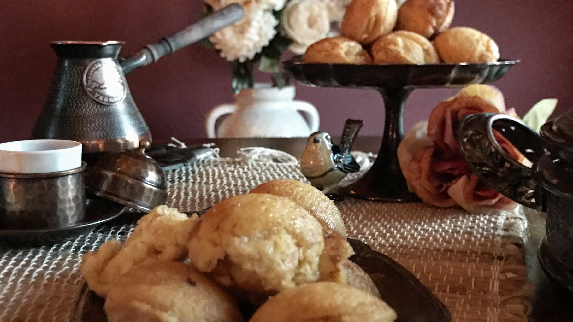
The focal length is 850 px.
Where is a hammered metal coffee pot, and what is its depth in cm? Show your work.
Location: (106, 87)
Edges: (35, 138), (237, 4)
Span in the image = √((237 - 35)² + (138 - 4)²) = 242 px
Actual span ≈ 21.4 cm
Distance from the camera = focal length · actual span / span in the image = 850 · 21.4 / 242 = 75.2 cm
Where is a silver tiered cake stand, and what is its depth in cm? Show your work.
Location: (394, 106)
Edges: (340, 192), (517, 60)
Span in the image = √((517 - 340)² + (192 - 60)²) = 221 px
Actual span ≈ 17.7 cm
Distance from the camera = focal length · actual span / span in the image = 850 · 17.7 / 221 = 68.1 cm
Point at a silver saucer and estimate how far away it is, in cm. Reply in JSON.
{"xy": [41, 236], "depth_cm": 54.2}
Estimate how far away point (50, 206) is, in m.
0.549
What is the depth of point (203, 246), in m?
0.386
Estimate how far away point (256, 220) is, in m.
0.386
